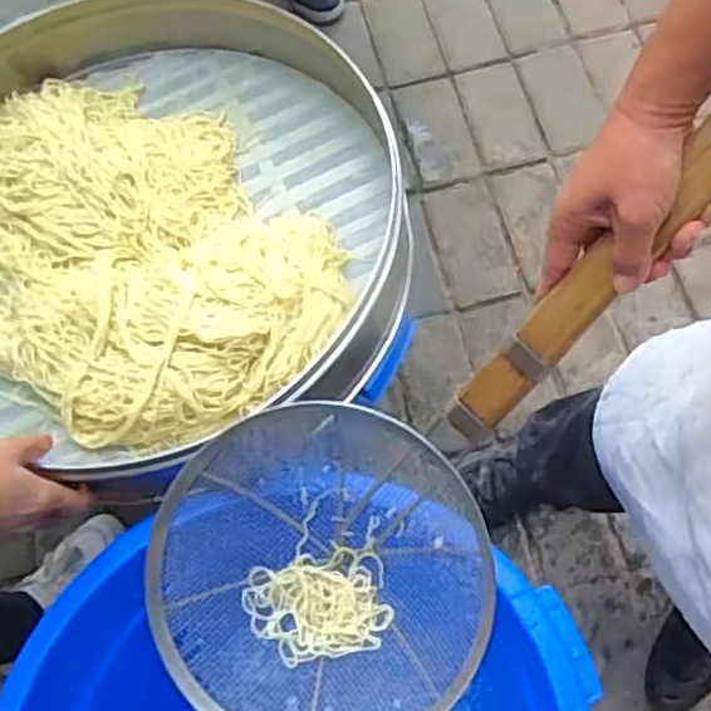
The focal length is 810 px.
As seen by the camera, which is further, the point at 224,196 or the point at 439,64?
the point at 439,64

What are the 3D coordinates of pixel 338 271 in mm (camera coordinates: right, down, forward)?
(-16, -87, 846)

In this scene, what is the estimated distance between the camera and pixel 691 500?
0.591m

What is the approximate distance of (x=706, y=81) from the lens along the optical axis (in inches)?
17.07

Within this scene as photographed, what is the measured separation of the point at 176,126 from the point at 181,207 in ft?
0.371

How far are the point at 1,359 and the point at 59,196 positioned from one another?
17.8 cm

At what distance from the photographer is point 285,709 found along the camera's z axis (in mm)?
649

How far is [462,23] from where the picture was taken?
1.658m

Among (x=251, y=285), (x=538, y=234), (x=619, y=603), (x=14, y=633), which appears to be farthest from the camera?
(x=538, y=234)

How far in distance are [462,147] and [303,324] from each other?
0.872 meters

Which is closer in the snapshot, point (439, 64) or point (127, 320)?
point (127, 320)

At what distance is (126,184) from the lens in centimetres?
86.7

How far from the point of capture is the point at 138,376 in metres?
0.779

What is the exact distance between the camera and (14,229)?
890 millimetres

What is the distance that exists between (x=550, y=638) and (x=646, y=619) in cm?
57.3

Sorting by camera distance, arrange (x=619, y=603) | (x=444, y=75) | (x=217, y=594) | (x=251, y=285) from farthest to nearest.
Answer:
(x=444, y=75), (x=619, y=603), (x=251, y=285), (x=217, y=594)

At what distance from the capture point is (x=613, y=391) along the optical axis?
85.9cm

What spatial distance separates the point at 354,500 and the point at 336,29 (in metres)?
1.250

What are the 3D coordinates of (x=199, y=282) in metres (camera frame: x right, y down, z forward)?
(-0.148, -0.071, 0.794)

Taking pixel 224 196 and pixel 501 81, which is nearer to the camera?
pixel 224 196

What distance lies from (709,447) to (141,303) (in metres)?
0.525

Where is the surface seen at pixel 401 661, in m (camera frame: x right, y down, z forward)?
(0.038, 0.246, 0.658)

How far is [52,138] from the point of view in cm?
89.3
